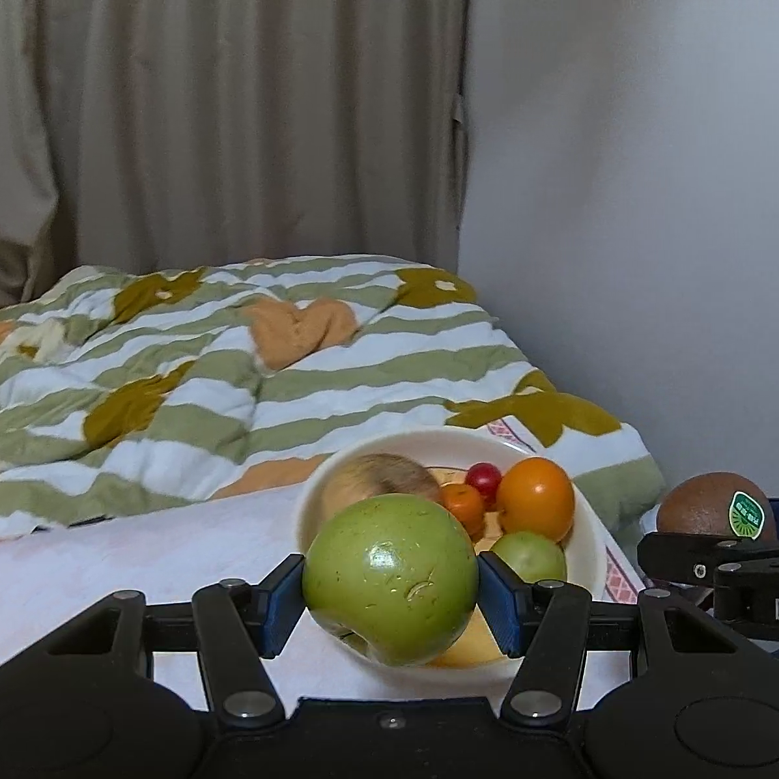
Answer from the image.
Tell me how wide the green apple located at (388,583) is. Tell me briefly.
Approximately 4.8 centimeters.
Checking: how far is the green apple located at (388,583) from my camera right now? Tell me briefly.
12.1 centimeters or so.
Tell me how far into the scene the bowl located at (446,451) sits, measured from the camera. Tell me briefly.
It's about 36.6 centimeters away.
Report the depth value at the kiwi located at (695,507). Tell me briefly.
I'd estimate 16.0 centimeters.
